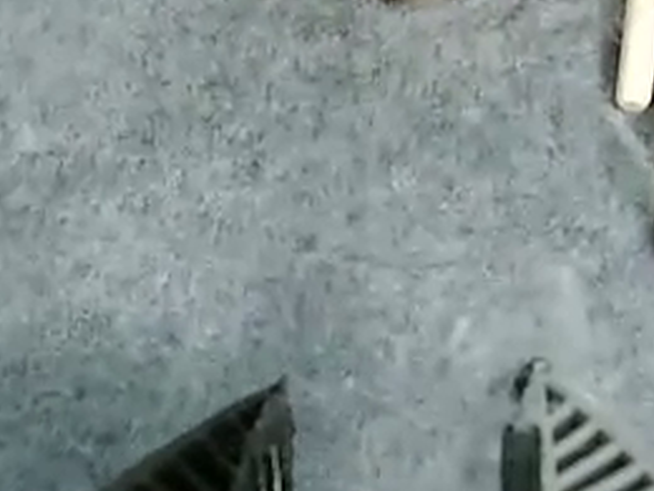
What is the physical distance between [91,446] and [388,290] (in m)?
0.056

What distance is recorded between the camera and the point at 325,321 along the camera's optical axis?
187mm

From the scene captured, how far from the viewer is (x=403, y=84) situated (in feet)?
0.642

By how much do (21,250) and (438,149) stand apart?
0.255ft

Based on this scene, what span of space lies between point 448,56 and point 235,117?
0.040m

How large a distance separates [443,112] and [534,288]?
1.37 inches

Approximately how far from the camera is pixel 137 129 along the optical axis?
208 millimetres

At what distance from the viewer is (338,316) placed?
186mm

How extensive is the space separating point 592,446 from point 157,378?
0.308 ft

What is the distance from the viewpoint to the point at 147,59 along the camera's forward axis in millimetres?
212

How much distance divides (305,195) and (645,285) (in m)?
0.058

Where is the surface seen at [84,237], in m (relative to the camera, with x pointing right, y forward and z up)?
(-0.043, 0.204, 0.001)

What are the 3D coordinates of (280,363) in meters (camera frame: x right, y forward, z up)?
(-0.008, 0.186, -0.019)

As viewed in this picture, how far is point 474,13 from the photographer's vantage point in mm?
196

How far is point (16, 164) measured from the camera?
0.697 feet

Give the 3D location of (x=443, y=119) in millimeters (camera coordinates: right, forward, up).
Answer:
(20, 192, 21)

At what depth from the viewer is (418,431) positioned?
0.177 m

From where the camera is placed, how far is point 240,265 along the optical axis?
0.194m
